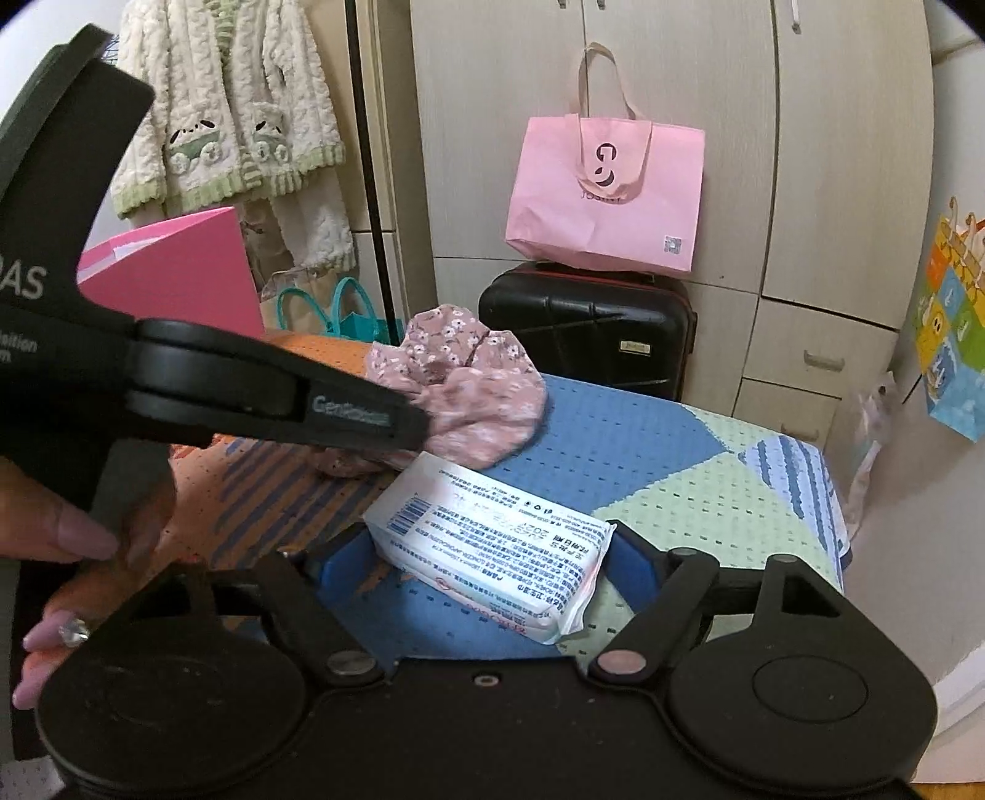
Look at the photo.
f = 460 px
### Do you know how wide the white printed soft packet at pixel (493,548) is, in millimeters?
40mm

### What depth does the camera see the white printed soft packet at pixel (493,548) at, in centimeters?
13.0cm

